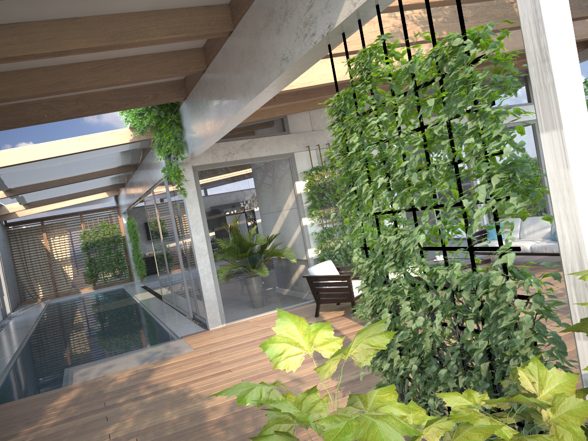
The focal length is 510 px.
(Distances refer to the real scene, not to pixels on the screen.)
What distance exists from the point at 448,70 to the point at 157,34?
3.02m

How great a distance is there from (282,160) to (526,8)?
707 cm

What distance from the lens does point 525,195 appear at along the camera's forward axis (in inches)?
85.8

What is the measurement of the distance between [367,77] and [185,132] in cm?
473

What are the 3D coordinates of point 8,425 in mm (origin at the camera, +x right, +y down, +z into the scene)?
(-2971, 2129, 5295)

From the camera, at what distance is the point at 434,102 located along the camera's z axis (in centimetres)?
242

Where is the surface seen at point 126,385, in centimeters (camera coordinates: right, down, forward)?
(-195, 193, 594)

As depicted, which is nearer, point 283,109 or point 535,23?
point 535,23

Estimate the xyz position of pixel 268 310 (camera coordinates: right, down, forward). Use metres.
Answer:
(-0.43, 1.54, 8.65)

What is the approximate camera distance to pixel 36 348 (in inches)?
391

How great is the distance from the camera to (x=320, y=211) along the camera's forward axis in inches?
352

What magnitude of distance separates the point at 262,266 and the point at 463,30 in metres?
6.69

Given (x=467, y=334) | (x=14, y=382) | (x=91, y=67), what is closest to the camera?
(x=467, y=334)

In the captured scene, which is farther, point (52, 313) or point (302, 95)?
point (52, 313)

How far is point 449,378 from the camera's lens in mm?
2727

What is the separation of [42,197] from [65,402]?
11092mm

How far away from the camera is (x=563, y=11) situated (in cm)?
187

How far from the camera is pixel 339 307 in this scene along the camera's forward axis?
812 cm

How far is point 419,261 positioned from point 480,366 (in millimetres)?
669

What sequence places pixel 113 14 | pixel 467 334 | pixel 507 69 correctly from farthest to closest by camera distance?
pixel 113 14, pixel 467 334, pixel 507 69

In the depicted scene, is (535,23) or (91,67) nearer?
(535,23)

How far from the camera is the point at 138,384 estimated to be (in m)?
5.90

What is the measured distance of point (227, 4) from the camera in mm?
4755
